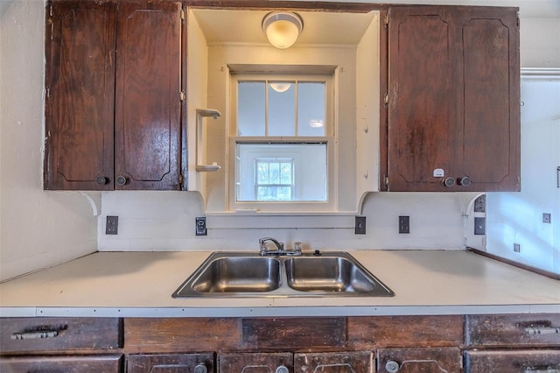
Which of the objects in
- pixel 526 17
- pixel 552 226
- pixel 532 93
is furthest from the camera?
pixel 552 226

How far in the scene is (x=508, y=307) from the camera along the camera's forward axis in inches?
31.6

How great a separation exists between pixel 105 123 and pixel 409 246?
72.7 inches

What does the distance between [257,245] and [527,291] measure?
124cm

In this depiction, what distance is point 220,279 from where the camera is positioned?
52.9 inches

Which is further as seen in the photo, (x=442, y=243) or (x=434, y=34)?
(x=442, y=243)

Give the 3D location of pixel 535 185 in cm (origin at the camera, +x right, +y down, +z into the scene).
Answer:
(258, -1, 238)

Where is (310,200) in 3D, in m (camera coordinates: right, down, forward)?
(0.21, 0.09, 1.61)

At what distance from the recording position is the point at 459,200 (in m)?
1.51

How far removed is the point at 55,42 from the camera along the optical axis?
3.74 feet

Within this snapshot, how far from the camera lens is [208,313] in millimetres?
791

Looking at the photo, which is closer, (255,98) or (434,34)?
(434,34)

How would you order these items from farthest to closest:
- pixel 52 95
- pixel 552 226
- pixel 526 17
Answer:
pixel 552 226 → pixel 526 17 → pixel 52 95

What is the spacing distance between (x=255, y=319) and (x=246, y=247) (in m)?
0.69

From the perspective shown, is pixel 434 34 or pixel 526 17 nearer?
pixel 434 34

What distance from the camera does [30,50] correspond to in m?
1.09

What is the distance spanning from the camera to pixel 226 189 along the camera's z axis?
5.05 feet

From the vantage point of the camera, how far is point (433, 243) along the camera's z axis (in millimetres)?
1511

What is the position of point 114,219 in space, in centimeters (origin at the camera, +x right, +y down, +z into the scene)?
(-104, 20, 147)

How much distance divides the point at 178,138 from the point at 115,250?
0.88 meters

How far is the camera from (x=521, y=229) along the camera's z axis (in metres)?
2.52

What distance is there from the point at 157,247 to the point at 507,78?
2.14m

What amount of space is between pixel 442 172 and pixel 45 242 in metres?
1.98
